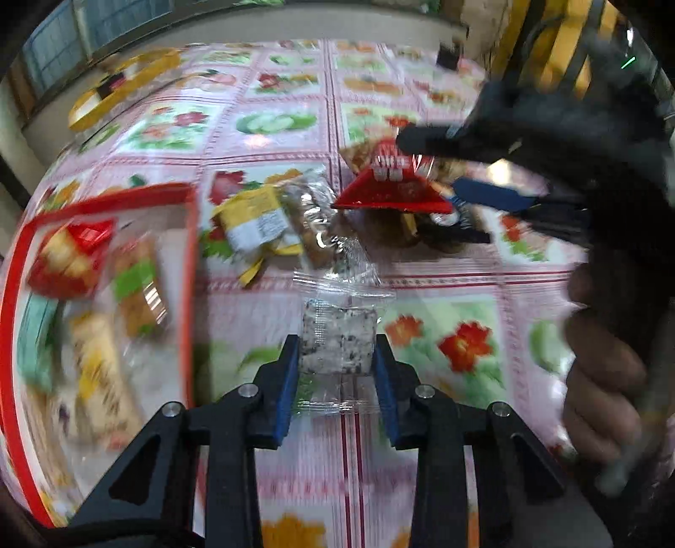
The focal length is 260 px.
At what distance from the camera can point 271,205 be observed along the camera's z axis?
166 mm

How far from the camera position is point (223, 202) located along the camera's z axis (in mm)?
181

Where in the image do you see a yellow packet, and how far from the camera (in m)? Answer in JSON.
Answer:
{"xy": [252, 219], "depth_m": 0.161}

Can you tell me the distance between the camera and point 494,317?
15.4 centimetres

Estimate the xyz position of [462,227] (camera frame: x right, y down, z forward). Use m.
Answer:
(0.089, -0.035, 0.163)

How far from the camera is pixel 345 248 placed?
6.23 inches

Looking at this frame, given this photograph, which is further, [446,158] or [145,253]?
[145,253]

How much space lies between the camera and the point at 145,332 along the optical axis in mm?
111

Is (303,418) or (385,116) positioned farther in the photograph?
(385,116)

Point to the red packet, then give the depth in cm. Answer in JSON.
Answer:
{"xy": [392, 189], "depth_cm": 14.5}

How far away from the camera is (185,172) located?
0.620ft

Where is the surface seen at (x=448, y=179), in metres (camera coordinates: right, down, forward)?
(0.100, -0.087, 0.201)

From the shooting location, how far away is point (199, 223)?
0.564 ft

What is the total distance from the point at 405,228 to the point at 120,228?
20.3 cm

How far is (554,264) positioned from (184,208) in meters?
0.308

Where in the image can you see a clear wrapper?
[337, 344]

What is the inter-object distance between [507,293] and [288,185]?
181 mm

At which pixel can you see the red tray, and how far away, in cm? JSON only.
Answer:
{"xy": [187, 269], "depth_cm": 11.6}

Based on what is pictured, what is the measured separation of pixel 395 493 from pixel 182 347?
135mm

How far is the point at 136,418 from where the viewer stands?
94mm
